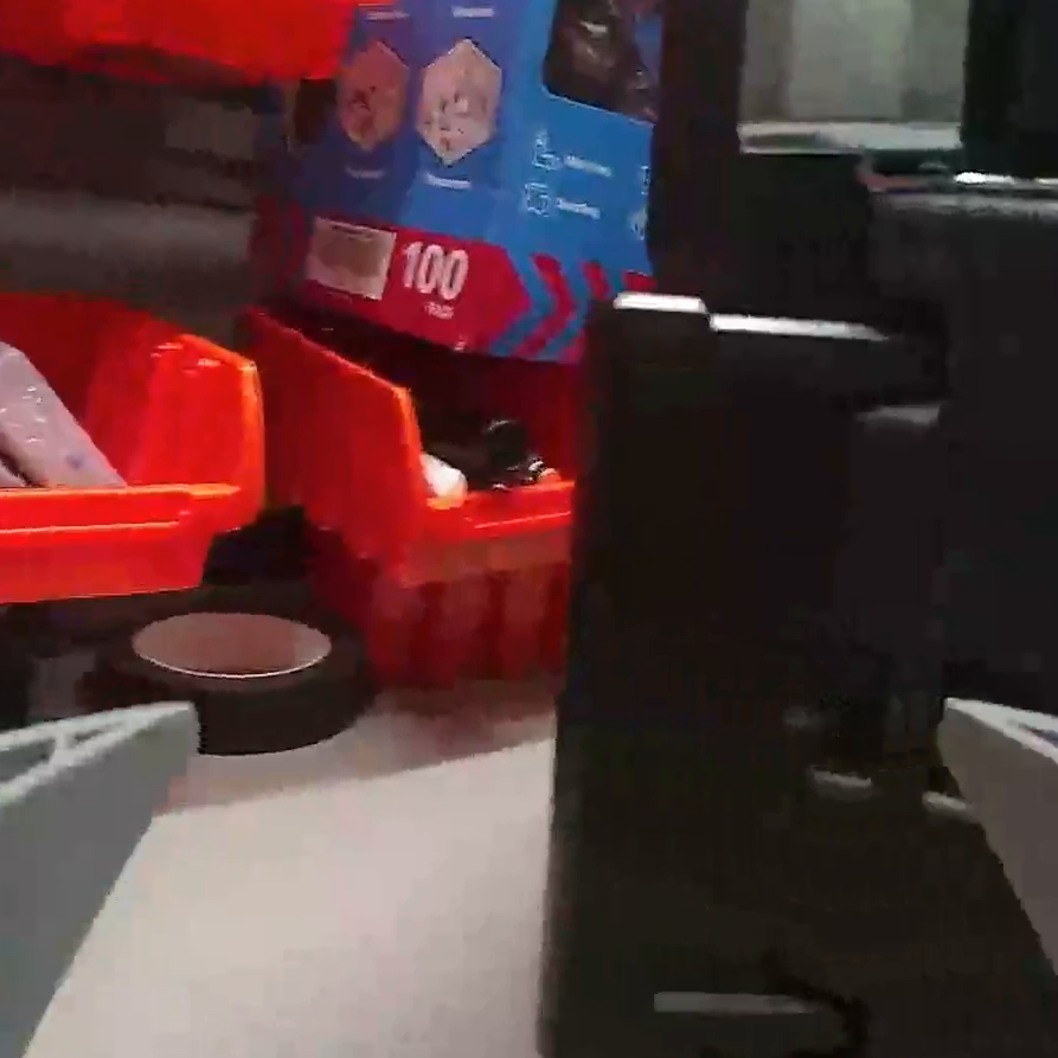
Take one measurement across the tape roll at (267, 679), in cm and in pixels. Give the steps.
Actual span ≈ 10.8 cm
Edge pixels: (93, 676), (372, 690)
Apparent span = √((372 − 93)² + (690 − 676)²) = 279 px
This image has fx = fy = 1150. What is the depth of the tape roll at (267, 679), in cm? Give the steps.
Distance from the camera = focal length × actual span / apparent span = 1150 × 10.8 / 279 = 44.5 cm
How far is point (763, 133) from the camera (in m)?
0.176
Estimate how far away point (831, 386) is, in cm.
16.3
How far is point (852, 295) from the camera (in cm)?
16.8
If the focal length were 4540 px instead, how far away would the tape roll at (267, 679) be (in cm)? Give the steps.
Distance from the camera = focal length × actual span / apparent span = 4540 × 10.8 / 279 = 175.7 cm
